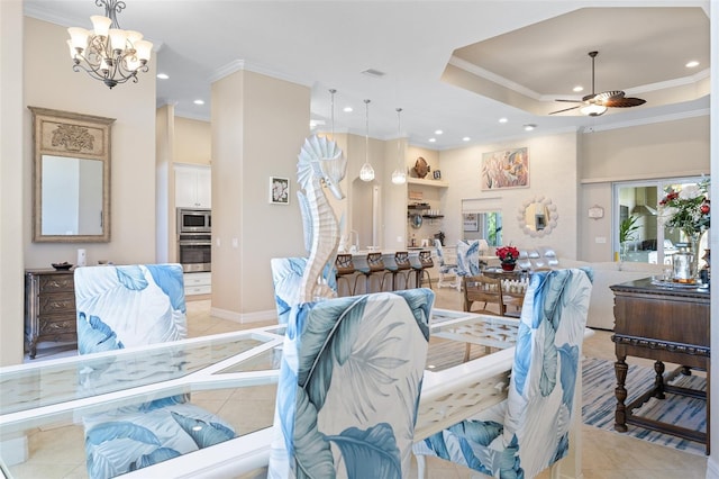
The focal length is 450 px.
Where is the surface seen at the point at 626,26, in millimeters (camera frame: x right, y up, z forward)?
(3208, 2560, 5363)

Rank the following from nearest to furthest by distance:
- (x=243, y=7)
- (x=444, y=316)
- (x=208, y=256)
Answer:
(x=444, y=316)
(x=243, y=7)
(x=208, y=256)

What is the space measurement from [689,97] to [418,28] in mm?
5483

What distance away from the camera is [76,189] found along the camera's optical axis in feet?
14.9

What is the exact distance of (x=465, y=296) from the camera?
4.69m

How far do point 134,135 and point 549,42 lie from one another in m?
5.25

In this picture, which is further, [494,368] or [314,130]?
[314,130]

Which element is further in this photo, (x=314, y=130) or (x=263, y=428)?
(x=314, y=130)

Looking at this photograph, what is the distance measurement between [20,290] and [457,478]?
2552mm

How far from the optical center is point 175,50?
537cm

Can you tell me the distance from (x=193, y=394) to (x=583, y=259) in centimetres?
949

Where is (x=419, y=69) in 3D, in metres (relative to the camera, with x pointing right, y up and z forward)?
(0.81, 2.30, 6.02)

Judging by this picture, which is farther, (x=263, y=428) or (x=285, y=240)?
(x=285, y=240)

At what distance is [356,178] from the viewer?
10.1 meters

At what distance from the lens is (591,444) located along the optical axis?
2.62 m

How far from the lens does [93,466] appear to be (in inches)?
56.7

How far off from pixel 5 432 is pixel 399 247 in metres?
9.15

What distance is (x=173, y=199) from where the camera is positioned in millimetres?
7523

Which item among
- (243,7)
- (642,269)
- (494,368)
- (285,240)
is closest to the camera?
(494,368)

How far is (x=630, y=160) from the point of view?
8734 mm

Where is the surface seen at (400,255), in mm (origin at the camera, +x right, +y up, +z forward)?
(707, -281, 7695)

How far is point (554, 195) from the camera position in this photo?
372 inches

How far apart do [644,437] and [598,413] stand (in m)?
0.37
